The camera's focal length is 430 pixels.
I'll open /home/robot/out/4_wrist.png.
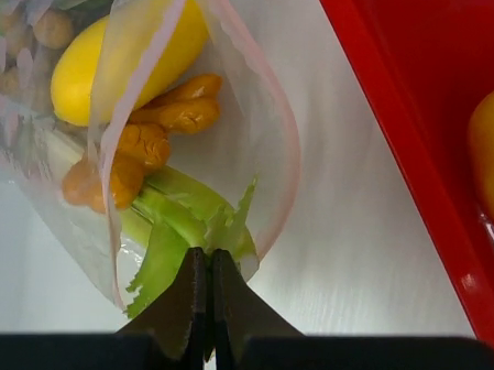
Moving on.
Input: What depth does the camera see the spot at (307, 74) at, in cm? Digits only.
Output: 29.5
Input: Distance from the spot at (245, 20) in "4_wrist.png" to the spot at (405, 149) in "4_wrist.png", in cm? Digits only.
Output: 17.1
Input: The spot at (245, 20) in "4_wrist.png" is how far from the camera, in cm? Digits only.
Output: 31.4
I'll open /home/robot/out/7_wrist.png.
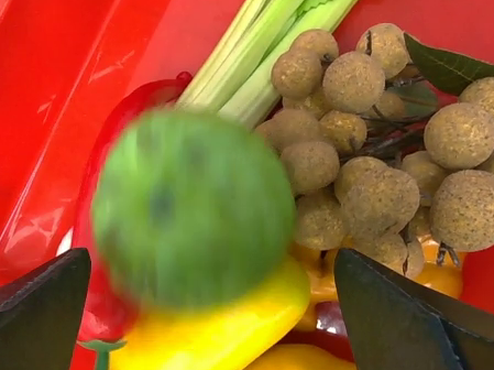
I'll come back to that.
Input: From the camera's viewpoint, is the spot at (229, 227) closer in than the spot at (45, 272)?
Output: No
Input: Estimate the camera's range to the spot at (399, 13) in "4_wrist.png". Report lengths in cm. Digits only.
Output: 27.2
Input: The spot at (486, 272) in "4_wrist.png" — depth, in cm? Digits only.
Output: 18.5
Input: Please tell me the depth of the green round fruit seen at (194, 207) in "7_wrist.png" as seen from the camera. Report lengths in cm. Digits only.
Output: 15.0
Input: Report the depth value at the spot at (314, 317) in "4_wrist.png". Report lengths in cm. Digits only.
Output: 28.7
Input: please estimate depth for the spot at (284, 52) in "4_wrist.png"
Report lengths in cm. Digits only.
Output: 30.2
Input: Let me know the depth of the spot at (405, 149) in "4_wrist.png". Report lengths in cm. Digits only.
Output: 19.7
